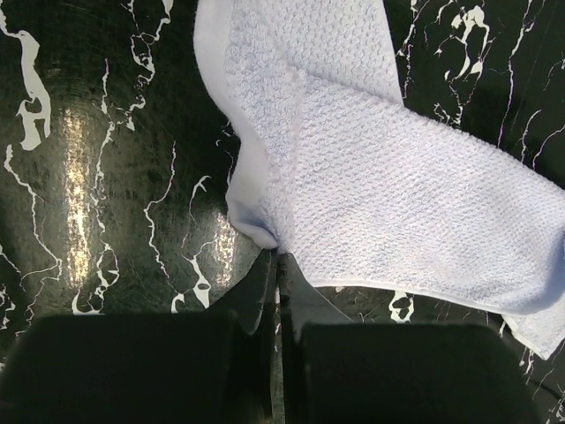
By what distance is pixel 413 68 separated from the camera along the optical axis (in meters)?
0.212

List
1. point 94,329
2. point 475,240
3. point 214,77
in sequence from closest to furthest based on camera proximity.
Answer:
point 94,329
point 214,77
point 475,240

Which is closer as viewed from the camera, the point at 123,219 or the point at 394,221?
the point at 123,219

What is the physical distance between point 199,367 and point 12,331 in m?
0.221

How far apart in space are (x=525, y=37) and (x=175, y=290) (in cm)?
28.4

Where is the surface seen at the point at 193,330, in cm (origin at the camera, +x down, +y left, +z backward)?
(1.1, 0.9, -3.3)

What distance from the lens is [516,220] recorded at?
0.867ft

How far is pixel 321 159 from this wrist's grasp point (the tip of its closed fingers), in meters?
0.077

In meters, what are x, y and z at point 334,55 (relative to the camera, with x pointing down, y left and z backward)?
(-0.088, -0.028, -0.189)

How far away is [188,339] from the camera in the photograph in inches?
1.28

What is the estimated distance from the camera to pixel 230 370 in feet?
0.134

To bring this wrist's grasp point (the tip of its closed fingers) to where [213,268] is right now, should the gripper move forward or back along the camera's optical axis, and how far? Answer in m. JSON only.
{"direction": "forward", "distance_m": 0.066}

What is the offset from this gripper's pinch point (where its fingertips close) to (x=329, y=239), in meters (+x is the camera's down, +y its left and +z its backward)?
(-0.004, -0.031, -0.072)

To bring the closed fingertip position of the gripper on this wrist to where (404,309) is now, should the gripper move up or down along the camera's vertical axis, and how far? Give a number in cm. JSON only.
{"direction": "down", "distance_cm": 5.7}

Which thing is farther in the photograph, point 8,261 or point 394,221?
point 394,221

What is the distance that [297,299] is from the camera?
9.0 centimetres

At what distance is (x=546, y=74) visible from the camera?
244 millimetres

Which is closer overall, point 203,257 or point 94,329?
point 94,329

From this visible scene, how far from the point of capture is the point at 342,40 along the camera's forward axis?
7.37 inches

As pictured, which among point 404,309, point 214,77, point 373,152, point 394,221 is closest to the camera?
point 214,77

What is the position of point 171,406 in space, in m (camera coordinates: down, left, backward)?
(0.016, 0.009, -0.029)

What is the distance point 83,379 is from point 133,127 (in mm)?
168

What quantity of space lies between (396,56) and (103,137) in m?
0.172

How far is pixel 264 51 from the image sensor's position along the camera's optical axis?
168 mm

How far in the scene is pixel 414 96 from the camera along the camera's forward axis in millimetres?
218

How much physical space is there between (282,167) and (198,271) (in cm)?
8.6

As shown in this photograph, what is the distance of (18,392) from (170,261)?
7.16 inches
